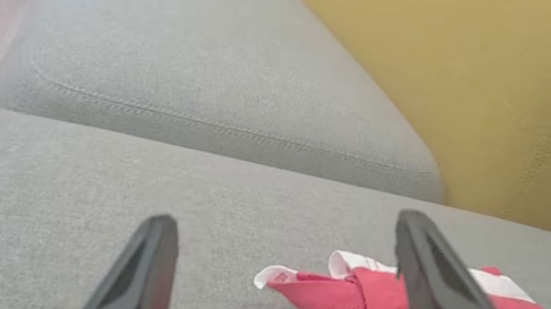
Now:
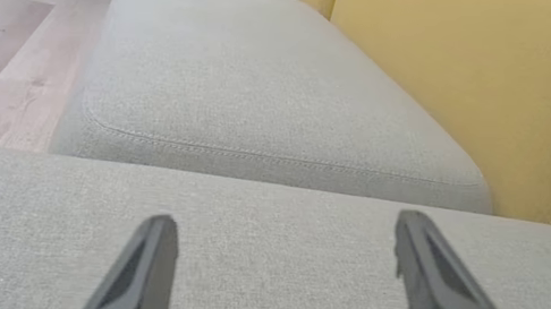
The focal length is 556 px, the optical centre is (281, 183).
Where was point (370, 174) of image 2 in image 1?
[324, 154]
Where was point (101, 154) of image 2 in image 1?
[40, 109]
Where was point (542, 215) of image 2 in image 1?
[490, 207]
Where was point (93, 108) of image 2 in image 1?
[34, 58]
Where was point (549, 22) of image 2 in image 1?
[515, 14]
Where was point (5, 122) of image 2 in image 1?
out of view
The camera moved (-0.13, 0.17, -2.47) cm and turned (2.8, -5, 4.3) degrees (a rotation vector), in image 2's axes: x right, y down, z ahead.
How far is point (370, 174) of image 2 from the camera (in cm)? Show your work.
Same point in image 1: (324, 154)
Lens distortion: small
Corrected for the turn = (324, 154) rotated by (-2.8, 5, -4.3) degrees = (372, 176)
Shift in x = 372 − 370 = 2 px, too small to triangulate
Estimated depth ≈ 67.0 cm
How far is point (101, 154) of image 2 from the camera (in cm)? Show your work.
Same point in image 1: (40, 109)
Lens distortion: small
Corrected for the turn = (40, 109) rotated by (-2.8, 5, -4.3) degrees = (93, 154)
Shift in x = 93 − 101 = -8 px, too small to triangulate
Estimated depth ≈ 59.5 cm
